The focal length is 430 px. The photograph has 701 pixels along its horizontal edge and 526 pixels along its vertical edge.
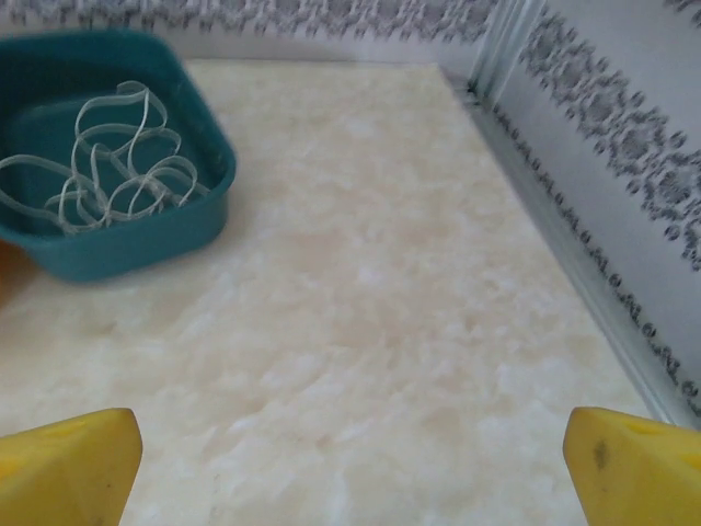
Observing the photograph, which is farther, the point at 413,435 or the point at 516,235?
the point at 516,235

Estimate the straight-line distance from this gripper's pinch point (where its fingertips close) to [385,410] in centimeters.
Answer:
21.1

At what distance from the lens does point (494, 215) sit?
16.76 inches

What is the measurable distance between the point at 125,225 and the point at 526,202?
1.303 ft

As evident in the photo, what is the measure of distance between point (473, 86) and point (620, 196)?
27.2cm

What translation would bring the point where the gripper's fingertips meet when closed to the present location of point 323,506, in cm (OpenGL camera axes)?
(-1.7, -10.6, -16.0)

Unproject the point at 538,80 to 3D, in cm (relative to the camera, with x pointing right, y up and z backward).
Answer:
(23.1, 23.1, -52.7)

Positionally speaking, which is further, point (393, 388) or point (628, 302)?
point (628, 302)

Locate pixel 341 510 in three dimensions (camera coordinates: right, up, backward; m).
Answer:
(-0.006, -0.144, -0.254)

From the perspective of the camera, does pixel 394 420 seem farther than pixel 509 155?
No

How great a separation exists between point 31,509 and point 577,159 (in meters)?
0.539

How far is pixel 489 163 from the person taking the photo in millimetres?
475

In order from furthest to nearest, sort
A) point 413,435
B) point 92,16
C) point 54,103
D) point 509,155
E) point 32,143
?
point 509,155 → point 92,16 → point 54,103 → point 32,143 → point 413,435

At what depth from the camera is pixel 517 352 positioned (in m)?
0.337

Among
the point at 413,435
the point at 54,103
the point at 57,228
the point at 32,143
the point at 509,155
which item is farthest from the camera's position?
the point at 509,155

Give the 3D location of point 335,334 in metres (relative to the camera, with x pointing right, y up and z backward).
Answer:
(-0.011, -0.050, -0.321)

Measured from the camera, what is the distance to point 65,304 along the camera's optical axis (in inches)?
11.84

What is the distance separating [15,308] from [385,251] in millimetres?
276

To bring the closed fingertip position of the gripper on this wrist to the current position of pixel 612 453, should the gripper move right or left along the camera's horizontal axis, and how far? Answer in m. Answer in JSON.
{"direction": "right", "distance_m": 0.048}

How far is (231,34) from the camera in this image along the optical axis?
1.605ft

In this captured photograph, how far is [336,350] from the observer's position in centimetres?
31.4

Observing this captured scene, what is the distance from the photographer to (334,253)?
14.39 inches

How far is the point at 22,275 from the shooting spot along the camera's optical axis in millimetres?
308

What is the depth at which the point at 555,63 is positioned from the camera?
1.632ft

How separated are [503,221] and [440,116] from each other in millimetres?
168

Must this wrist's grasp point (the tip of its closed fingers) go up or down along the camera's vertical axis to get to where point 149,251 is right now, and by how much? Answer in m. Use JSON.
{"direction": "up", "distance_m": 0.047}

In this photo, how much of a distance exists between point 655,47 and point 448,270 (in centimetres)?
27.6
